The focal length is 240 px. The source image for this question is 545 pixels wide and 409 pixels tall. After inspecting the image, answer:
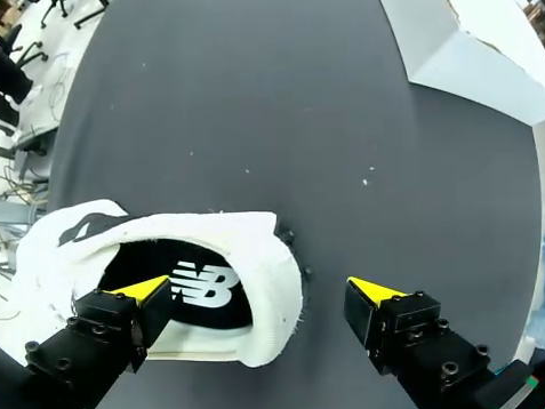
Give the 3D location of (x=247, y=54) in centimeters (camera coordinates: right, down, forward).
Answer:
(-2.3, -14.8, 20.5)

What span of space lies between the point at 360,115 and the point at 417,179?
81 mm

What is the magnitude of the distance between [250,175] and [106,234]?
0.404 feet

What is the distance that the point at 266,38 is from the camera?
0.21 meters

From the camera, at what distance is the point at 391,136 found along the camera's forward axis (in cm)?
20.0

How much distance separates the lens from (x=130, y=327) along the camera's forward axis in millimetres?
62

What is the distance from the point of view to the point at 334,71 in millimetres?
204

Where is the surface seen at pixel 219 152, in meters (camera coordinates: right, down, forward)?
(-0.044, -0.044, 0.199)

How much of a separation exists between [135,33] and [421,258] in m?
0.41

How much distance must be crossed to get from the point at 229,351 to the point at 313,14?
0.32 metres

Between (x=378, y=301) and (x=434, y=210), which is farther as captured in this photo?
(x=434, y=210)

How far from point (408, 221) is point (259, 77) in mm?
191

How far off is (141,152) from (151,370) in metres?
0.23

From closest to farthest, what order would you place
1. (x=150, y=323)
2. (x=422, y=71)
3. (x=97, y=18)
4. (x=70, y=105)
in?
(x=150, y=323) → (x=422, y=71) → (x=70, y=105) → (x=97, y=18)

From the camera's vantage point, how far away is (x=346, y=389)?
18.5 cm

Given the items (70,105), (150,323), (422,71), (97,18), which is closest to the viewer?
(150,323)

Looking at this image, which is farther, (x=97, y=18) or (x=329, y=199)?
(x=97, y=18)

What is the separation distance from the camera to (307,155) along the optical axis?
0.652 ft

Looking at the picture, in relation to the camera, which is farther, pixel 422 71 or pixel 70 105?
pixel 70 105

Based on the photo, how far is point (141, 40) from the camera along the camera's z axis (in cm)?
20.8

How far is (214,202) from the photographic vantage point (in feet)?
0.64

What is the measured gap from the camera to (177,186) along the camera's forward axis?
197mm

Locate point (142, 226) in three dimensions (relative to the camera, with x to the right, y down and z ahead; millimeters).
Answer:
(-65, 12, 108)
